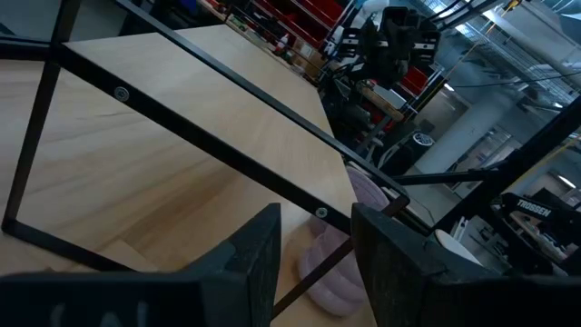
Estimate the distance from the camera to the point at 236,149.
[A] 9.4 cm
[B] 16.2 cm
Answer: B
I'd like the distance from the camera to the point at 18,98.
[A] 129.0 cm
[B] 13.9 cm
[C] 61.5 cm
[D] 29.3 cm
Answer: D
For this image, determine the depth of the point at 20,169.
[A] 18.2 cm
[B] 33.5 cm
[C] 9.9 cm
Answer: A
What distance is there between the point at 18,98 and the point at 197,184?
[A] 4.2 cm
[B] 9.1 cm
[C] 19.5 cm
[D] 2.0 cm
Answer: C
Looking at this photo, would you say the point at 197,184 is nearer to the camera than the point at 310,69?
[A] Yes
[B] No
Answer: A
